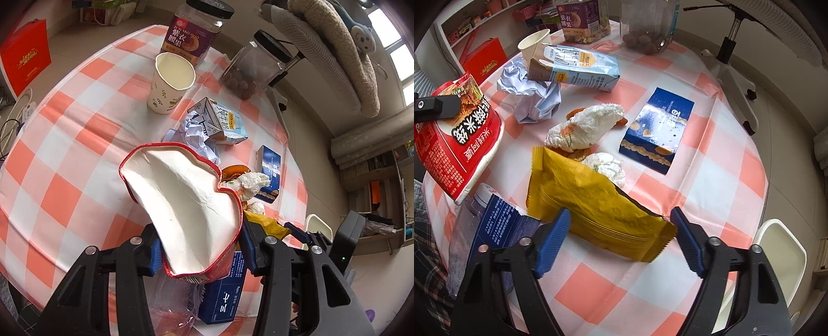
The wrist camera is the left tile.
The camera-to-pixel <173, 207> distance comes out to 9.9 cm.
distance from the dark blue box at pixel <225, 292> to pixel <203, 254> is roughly 12.5 cm
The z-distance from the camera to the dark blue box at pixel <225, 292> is 15.4 cm.
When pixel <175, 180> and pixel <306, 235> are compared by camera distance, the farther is pixel <306, 235>.
